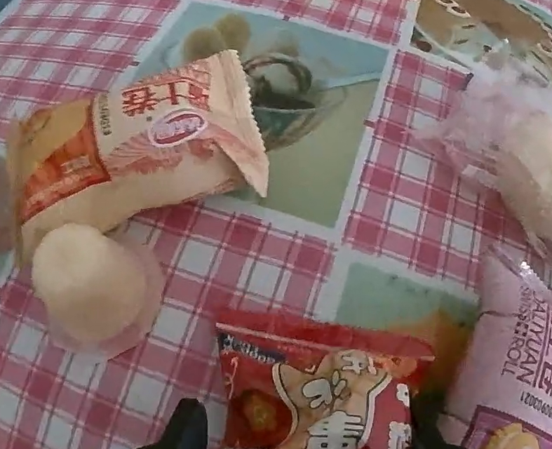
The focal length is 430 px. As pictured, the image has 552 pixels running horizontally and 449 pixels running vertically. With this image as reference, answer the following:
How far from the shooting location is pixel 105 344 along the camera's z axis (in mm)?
141

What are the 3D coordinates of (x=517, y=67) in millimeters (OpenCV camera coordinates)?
(108, -77, 168)

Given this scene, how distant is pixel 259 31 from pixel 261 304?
14.6cm

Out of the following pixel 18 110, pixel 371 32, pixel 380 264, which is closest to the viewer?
pixel 380 264

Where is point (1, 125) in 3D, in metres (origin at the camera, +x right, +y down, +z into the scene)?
(-0.139, -0.056, 0.184)

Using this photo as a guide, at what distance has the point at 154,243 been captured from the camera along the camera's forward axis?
160mm

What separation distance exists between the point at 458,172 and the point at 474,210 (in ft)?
0.062

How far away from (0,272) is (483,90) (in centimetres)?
21.5

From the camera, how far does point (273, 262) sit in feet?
0.519

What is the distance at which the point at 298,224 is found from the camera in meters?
0.165

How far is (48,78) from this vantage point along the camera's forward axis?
19.7 cm

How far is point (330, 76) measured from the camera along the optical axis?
0.661 ft

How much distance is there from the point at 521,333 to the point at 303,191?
0.097 metres

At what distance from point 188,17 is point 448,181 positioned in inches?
6.38

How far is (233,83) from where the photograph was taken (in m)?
0.161

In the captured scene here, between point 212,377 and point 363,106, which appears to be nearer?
point 212,377

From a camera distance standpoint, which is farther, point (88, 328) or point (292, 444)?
point (88, 328)

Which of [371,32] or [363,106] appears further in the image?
[371,32]

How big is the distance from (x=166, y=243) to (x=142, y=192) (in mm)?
24

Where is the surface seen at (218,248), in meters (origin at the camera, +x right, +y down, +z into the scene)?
(-0.021, 0.009, 0.160)

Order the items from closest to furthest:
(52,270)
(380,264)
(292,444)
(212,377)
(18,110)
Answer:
(292,444) → (52,270) → (212,377) → (380,264) → (18,110)

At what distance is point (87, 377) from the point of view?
0.446ft

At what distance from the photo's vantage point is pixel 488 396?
0.357 feet
